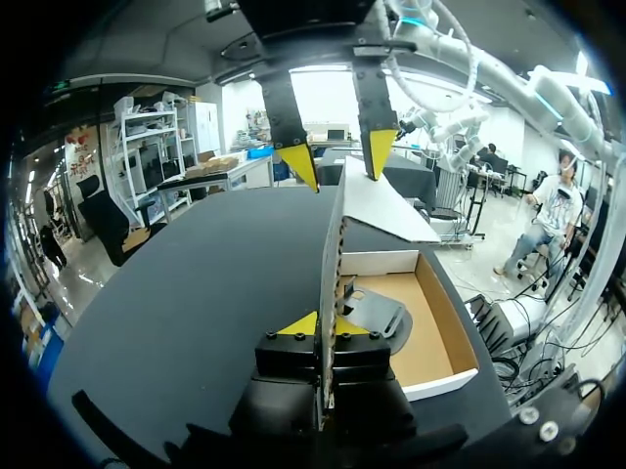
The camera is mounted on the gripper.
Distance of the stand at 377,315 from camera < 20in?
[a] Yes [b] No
[a]
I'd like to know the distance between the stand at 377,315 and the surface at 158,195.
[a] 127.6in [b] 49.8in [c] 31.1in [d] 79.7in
[a]
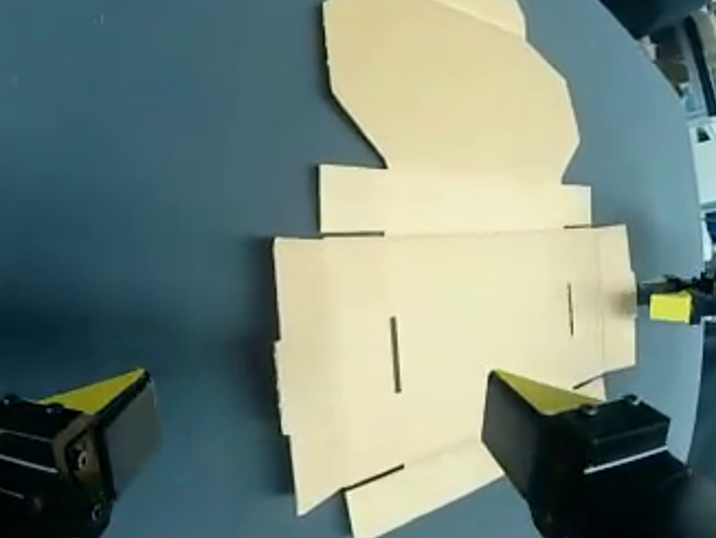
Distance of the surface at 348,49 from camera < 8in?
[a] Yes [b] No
[b]
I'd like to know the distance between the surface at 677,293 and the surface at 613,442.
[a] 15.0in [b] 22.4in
[a]
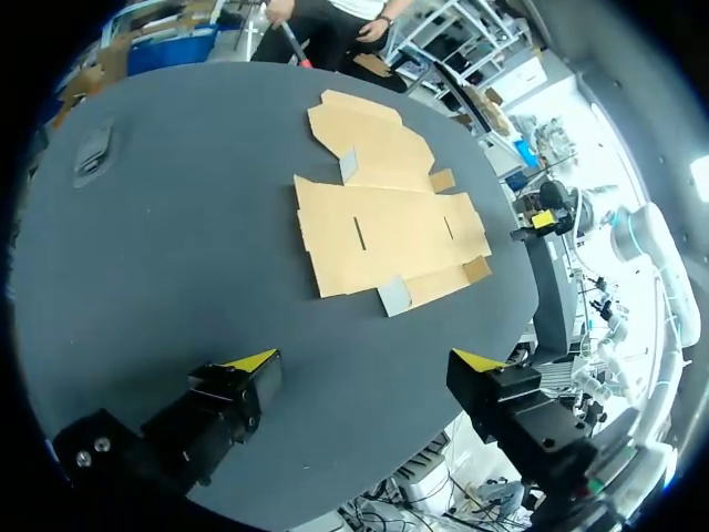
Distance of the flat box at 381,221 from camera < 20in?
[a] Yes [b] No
[a]
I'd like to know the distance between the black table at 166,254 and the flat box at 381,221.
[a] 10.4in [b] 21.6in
[a]
